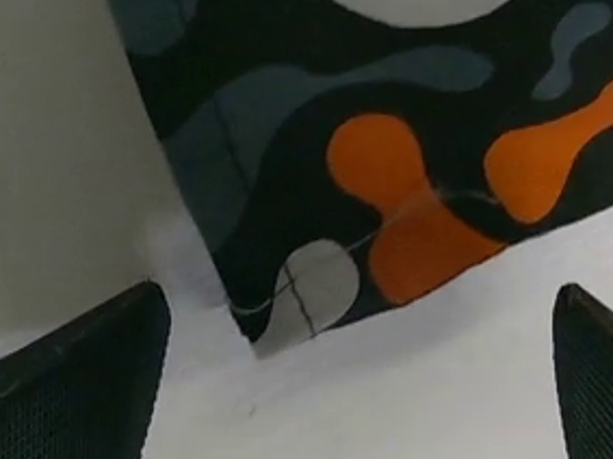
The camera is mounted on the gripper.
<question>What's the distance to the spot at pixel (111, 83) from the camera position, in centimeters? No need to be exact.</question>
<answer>13 cm.</answer>
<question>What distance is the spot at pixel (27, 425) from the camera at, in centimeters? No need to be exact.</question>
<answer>10 cm.</answer>
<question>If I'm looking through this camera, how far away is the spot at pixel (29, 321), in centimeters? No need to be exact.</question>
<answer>15 cm.</answer>
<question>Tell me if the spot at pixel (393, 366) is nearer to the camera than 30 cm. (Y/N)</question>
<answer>Y.</answer>
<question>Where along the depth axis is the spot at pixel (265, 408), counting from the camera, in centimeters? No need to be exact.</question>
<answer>18 cm.</answer>
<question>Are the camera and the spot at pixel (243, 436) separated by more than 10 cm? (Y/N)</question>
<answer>Y.</answer>
